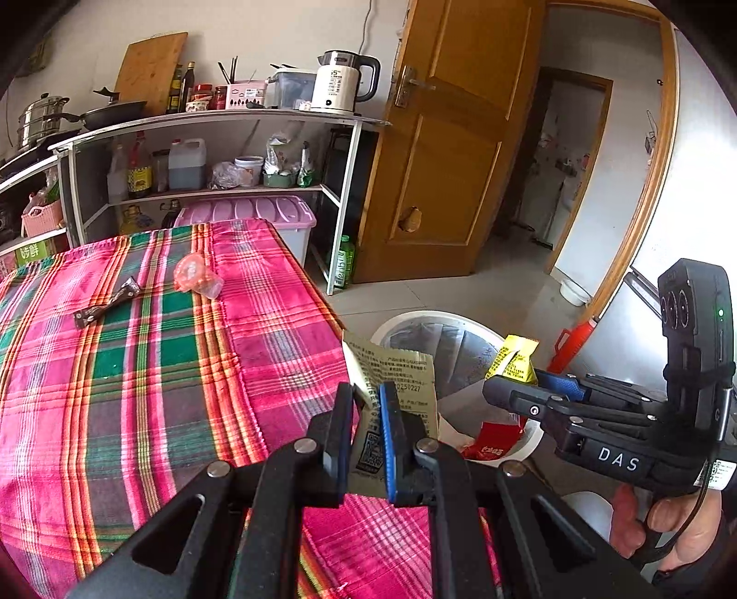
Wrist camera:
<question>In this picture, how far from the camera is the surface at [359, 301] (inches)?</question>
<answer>47.5 in</answer>
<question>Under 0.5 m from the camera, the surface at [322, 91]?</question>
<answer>no</answer>
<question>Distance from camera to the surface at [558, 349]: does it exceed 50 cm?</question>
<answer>yes</answer>
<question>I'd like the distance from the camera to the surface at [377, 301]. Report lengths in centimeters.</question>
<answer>124.0 cm</answer>
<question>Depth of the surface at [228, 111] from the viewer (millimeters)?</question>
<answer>587 mm</answer>
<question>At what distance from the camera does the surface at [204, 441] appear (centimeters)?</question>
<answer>15.6 cm</answer>
